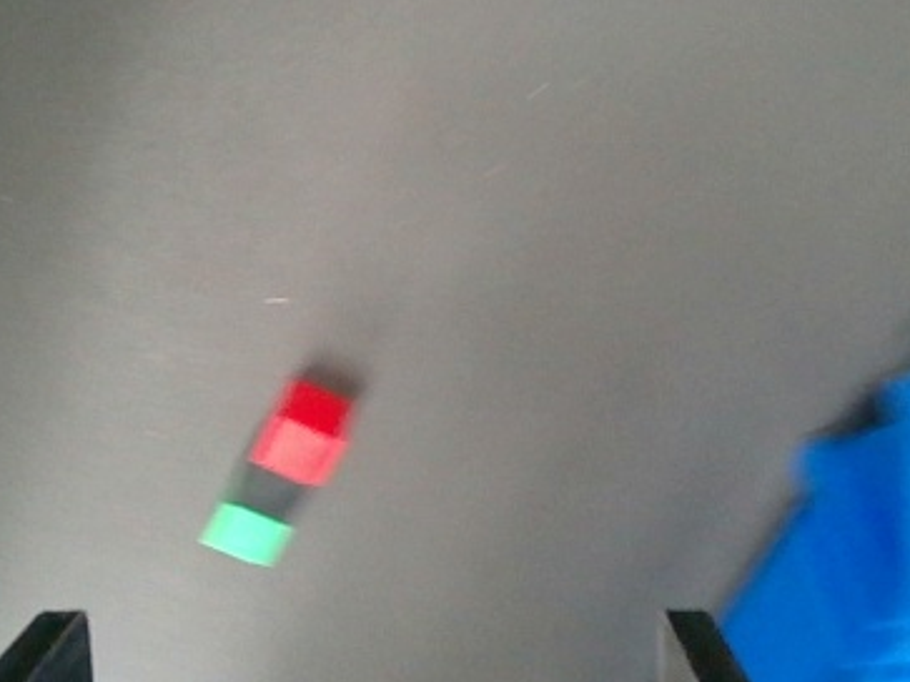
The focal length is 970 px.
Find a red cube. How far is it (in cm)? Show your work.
Location: (299, 445)
Edge pixels: (285, 478), (324, 389)
Apparent size = √((324 − 285)² + (478 − 389)²) = 97 px
Real size ≈ 5.1 cm
Depth = focal length × real size / apparent size = 970 × 5.1 / 97 = 51.0 cm
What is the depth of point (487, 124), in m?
0.448
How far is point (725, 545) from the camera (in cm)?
57.0
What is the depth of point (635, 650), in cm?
61.8
